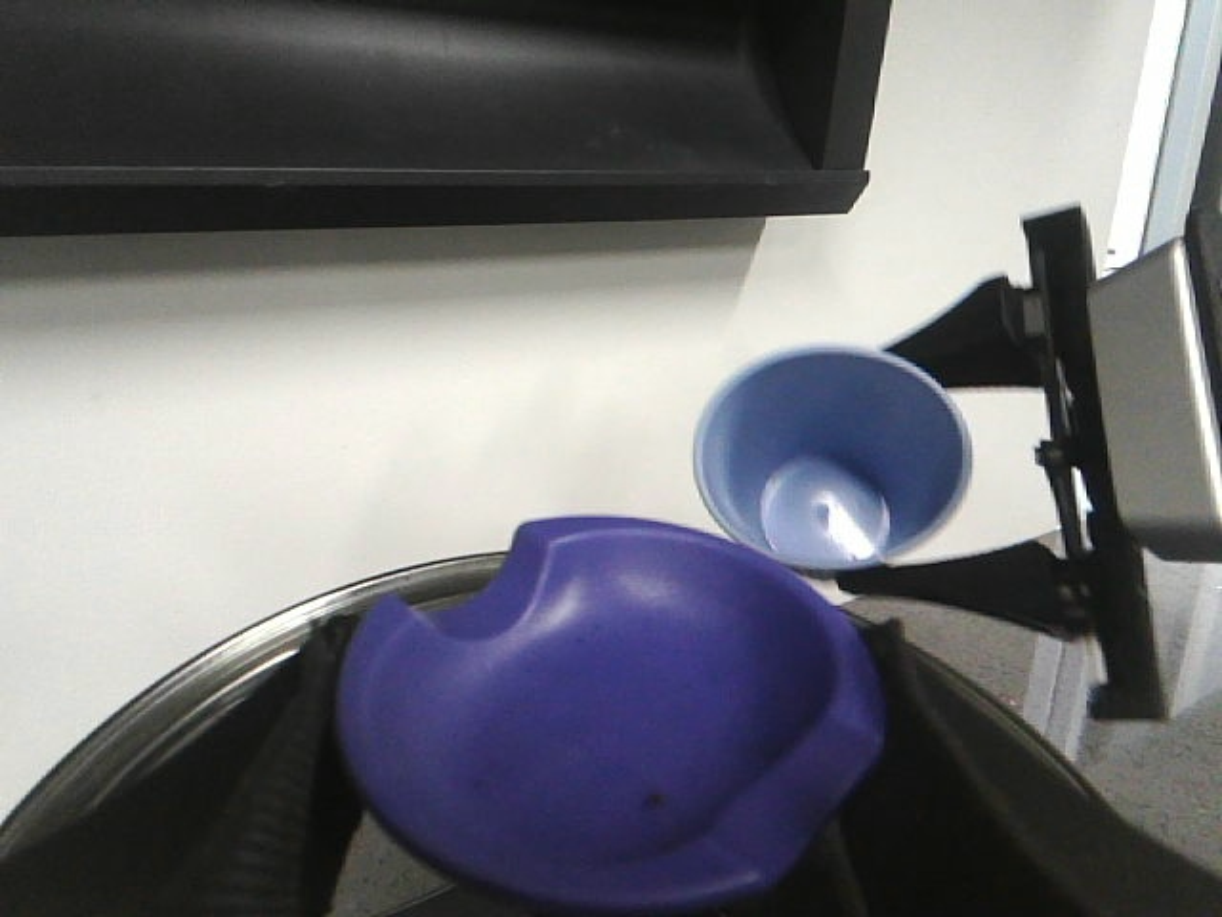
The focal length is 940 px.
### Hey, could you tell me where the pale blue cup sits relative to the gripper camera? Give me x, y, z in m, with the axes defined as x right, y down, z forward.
(0.082, 0.015, 0.348)

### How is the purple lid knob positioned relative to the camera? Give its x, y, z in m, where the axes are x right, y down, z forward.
(-0.001, 0.032, 0.101)

